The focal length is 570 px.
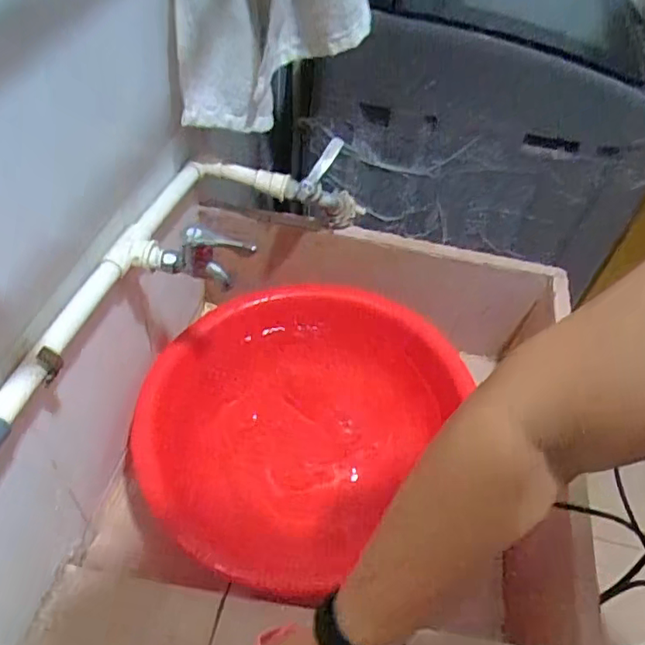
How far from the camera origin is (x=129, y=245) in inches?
21.49

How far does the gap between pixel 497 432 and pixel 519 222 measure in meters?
0.71

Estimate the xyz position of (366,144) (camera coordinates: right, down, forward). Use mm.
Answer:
(69, -282, 897)

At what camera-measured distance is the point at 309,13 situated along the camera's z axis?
55.1 centimetres

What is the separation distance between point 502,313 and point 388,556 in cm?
50.7

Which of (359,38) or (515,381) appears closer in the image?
(515,381)

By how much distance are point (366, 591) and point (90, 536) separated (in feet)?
1.38

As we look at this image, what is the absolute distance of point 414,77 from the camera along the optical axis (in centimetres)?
74.3

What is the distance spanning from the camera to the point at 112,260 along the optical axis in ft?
1.78

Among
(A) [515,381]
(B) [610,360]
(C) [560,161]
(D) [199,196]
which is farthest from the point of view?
(C) [560,161]

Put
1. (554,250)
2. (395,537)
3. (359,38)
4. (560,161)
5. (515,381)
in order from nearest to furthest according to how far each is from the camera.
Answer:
(515,381), (395,537), (359,38), (560,161), (554,250)

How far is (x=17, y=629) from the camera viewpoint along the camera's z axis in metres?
0.55

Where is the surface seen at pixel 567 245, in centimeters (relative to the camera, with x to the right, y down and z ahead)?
(42.8, -13.5, 98.9)

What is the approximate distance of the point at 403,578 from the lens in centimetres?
36.5

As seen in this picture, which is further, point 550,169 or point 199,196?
point 550,169

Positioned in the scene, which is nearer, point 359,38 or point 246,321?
point 359,38

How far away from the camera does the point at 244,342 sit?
0.75 metres

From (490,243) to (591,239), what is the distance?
16.9 cm

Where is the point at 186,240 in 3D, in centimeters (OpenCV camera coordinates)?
(-12.2, -7.3, 50.6)

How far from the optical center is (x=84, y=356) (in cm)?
60.2

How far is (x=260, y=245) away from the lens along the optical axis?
0.82 m

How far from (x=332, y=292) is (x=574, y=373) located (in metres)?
0.48

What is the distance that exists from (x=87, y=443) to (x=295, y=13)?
510 millimetres
